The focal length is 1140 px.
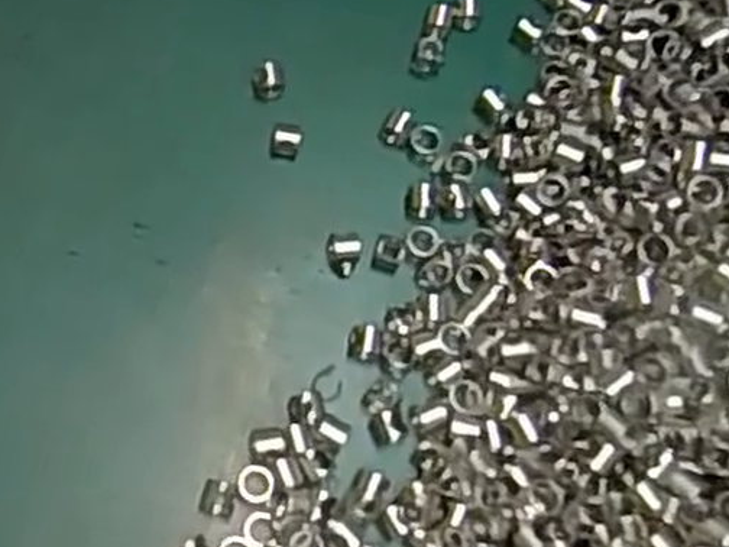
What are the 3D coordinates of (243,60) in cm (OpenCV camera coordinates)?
(-4.2, -7.4, 39.1)

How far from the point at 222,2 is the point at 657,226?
0.164 m

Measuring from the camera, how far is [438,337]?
362mm

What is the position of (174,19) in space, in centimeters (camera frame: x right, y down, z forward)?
(-6.7, -9.0, 39.3)

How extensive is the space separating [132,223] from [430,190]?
0.321 ft

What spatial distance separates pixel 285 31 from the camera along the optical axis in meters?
0.397

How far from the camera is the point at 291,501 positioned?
33.8cm

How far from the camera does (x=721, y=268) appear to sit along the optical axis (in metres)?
0.352

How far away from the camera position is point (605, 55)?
0.395m

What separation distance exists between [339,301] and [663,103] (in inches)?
4.84

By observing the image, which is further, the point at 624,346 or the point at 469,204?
the point at 469,204

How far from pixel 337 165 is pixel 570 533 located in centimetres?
13.3

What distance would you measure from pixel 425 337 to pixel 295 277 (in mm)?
44

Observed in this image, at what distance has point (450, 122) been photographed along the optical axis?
38.9 centimetres

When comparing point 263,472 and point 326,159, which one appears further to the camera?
point 326,159

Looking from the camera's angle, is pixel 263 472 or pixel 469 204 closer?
pixel 263 472

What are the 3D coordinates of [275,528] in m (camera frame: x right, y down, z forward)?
(-0.026, 0.073, 0.337)

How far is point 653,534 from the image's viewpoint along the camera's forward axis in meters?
0.328

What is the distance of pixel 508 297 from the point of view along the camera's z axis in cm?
36.8

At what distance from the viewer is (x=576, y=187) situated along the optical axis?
38.2 cm

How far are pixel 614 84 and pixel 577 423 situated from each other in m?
0.117
